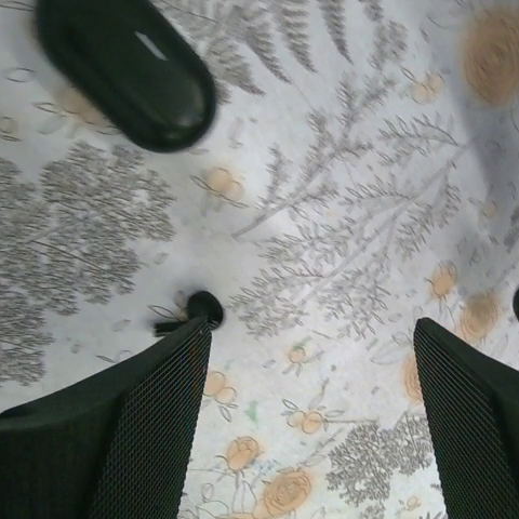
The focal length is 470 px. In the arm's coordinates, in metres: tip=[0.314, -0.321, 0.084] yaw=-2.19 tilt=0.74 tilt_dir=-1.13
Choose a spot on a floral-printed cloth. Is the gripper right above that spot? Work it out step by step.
Floral-printed cloth: pixel (451, 137)
Going straight down, the gripper lands at: (252, 271)
Offset right in the image ≈ 0.105 m
Offset up in the image ≈ 0.059 m
Image right, in the arm's axes = (cos(yaw), sin(yaw)) = (cos(-2.19), sin(-2.19)) = (-0.580, -0.814)
Image up, in the arm's axes = (-sin(yaw), cos(yaw)) = (0.814, -0.580)
Move = offset right × image right + offset up × image up = 0.105 × (-0.580, -0.814) + 0.059 × (0.814, -0.580) = (-0.013, -0.120) m
New position = tip + move = (0.314, -0.321) + (-0.013, -0.120) = (0.301, -0.441) m
Length of the move = √((-0.013)² + (-0.120)²) = 0.121 m
Lined up (within 0.02 m)? 0.121 ≥ 0.02, so no
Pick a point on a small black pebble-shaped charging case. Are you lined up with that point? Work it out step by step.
Small black pebble-shaped charging case: pixel (114, 45)
Going straight down, the gripper lands at: (252, 271)
Offset right in the image ≈ -0.051 m
Offset up in the image ≈ 0.087 m
Image right, in the arm's axes = (cos(yaw), sin(yaw)) = (cos(-2.19), sin(-2.19)) = (-0.580, -0.814)
Image up, in the arm's axes = (-sin(yaw), cos(yaw)) = (0.814, -0.580)
Move = offset right × image right + offset up × image up = -0.051 × (-0.580, -0.814) + 0.087 × (0.814, -0.580) = (0.100, -0.009) m
New position = tip + move = (0.314, -0.321) + (0.100, -0.009) = (0.414, -0.330) m
Length of the move = √(0.100² + (-0.009)²) = 0.100 m
Lined up (within 0.02 m)? 0.100 ≥ 0.02, so no
